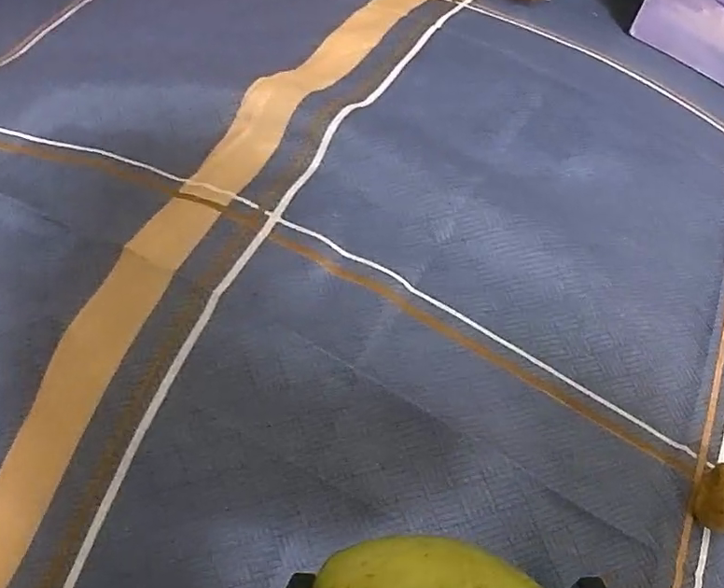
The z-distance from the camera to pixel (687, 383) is 20 cm.
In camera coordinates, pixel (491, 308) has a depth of 21 cm.
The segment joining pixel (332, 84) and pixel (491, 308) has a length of 14 cm.
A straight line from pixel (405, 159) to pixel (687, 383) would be 15 cm long.
